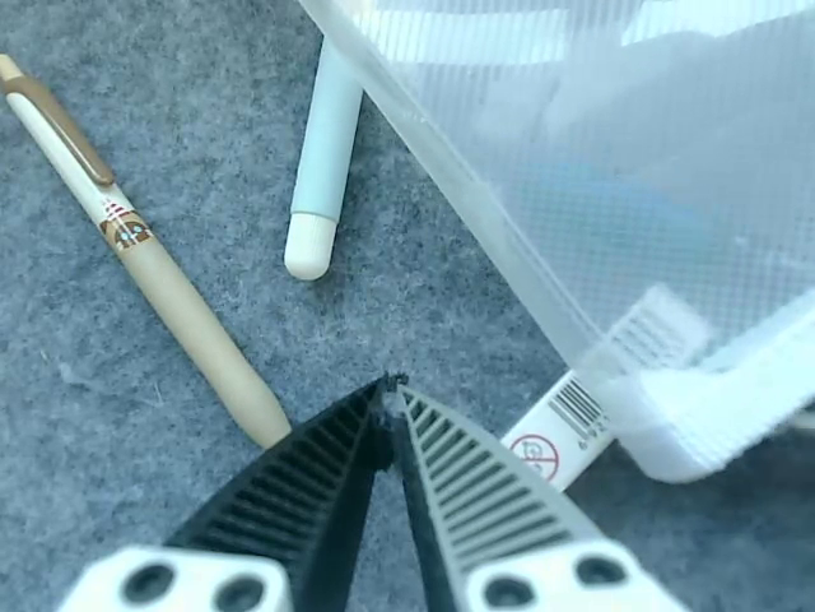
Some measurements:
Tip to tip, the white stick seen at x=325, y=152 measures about 5.4 cm.
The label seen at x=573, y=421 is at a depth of 11.3 cm.
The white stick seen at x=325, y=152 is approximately 1.2 cm in width.
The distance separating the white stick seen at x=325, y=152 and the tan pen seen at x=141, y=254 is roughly 5.1 cm.
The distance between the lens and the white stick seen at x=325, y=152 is 13.6 cm.
